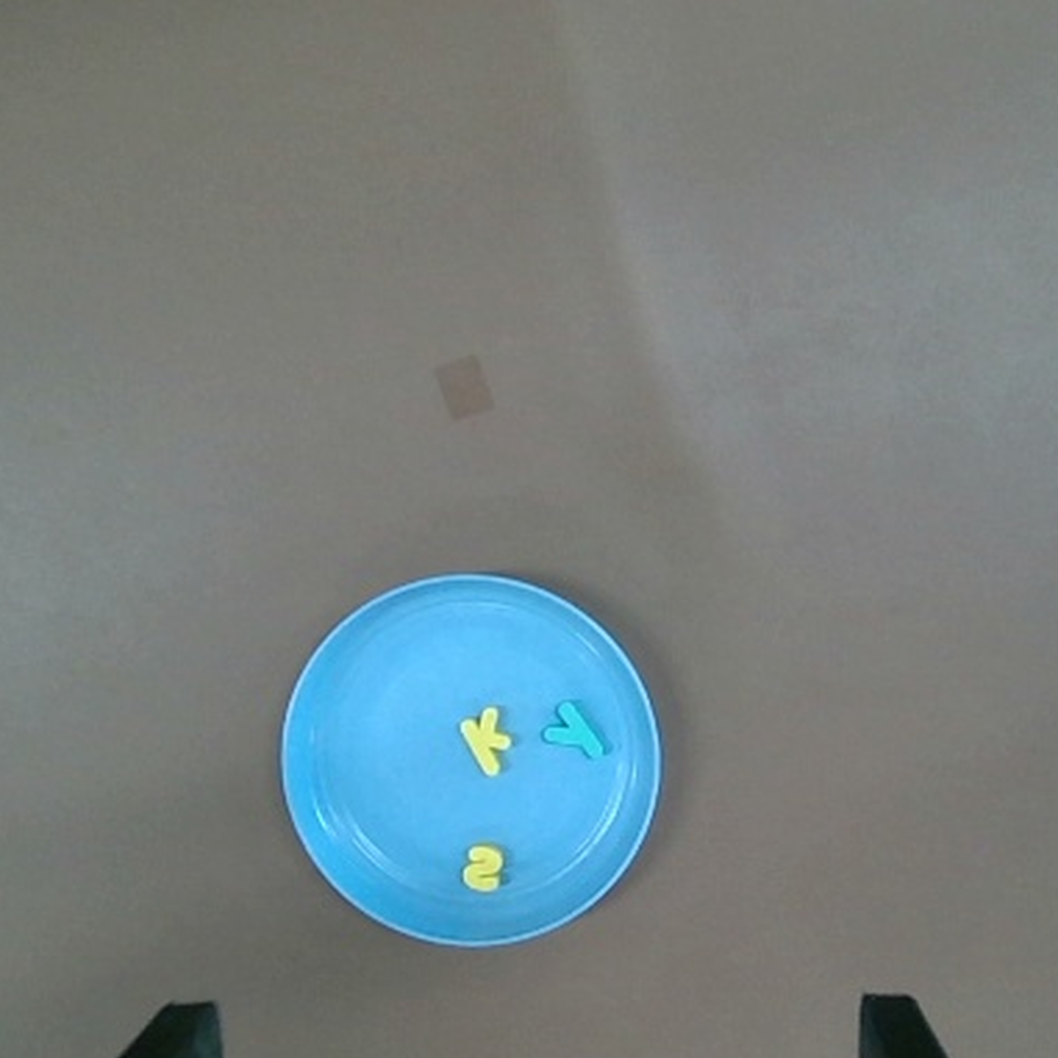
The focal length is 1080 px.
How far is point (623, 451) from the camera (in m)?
0.571
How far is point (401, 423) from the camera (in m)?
0.570
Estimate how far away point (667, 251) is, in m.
0.560
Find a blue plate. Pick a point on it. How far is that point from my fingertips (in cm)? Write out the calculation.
Where the fingertips would meet: pixel (546, 1018), depth ≈ 16.4 cm
Blue plate: pixel (392, 795), depth ≈ 58.4 cm
Forward = object depth − fingertip depth = 58.4 − 16.4 = 42.0 cm
Right of the fingertips ≈ -11.0 cm
Down from the fingertips ≈ 3.8 cm
Total distance = √(forward² + right² + down²) = √(42.0² + (-11.0)² + 3.8²) = 43.6 cm
